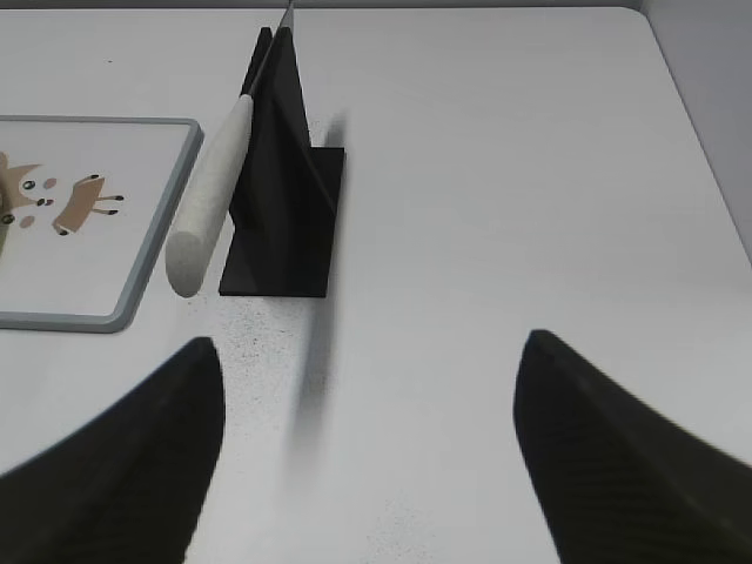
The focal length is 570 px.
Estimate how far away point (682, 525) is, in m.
0.067
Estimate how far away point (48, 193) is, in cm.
47.9
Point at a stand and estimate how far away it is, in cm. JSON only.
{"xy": [282, 200], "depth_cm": 39.6}
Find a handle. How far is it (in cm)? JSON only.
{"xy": [212, 195], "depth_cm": 27.6}
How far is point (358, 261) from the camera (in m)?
0.429
